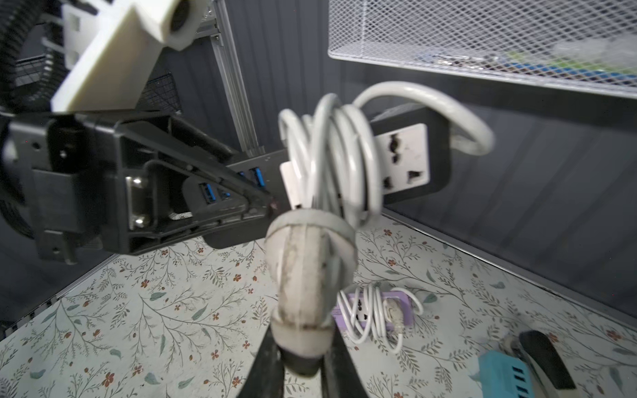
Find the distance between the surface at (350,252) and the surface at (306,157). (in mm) Approximately 55 millimeters.
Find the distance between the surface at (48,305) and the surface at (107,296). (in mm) Approximately 148 millimeters.
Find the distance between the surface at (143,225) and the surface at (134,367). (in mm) Approximately 436 millimeters.
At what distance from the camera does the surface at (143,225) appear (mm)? Approximately 115 millimeters.
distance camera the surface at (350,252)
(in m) Approximately 0.078 meters.
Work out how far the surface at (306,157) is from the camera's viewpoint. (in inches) Approximately 4.5 inches.
